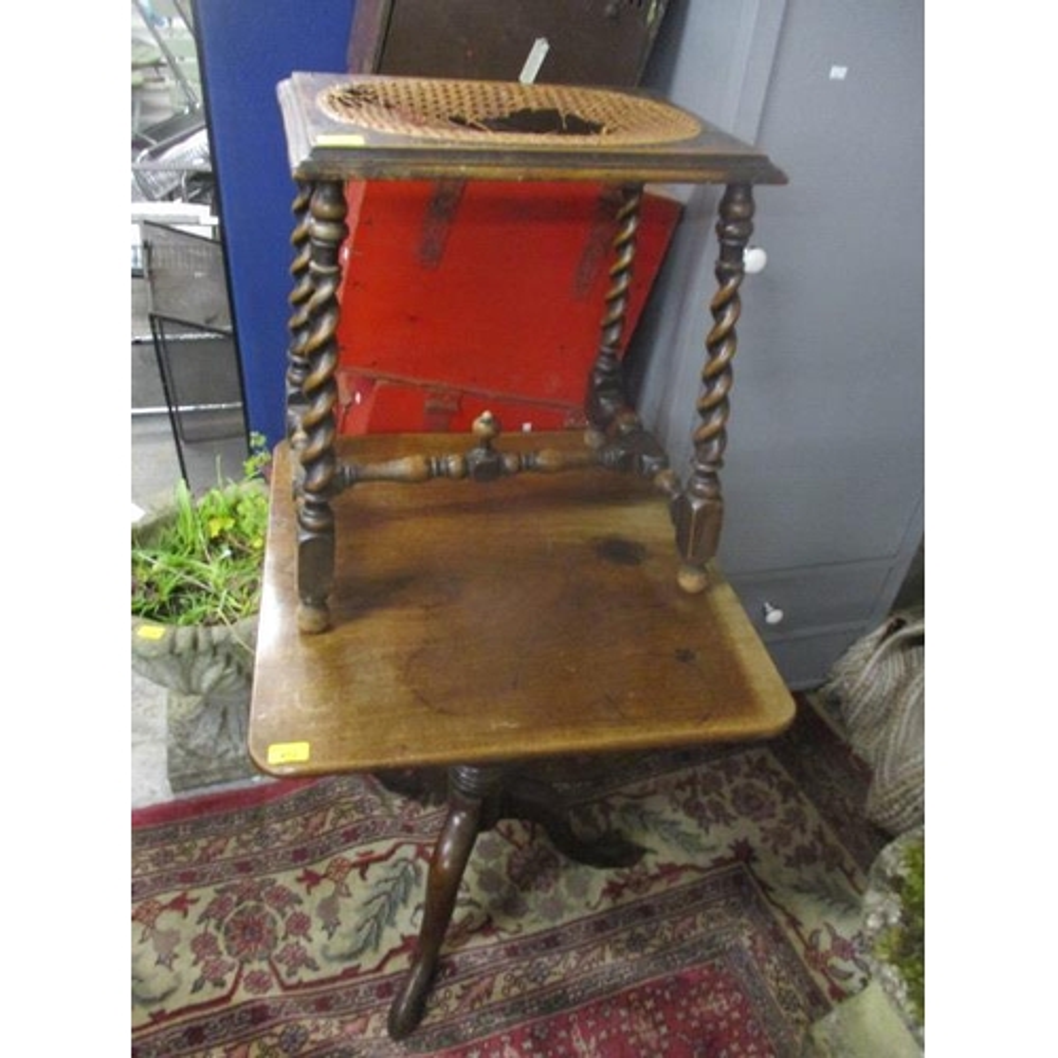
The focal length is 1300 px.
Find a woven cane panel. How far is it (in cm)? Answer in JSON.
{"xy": [506, 113], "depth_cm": 133.6}
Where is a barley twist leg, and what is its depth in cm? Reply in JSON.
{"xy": [318, 405], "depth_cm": 122.3}
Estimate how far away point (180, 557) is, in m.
1.775
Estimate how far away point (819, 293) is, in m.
1.624
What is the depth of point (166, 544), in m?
1.809
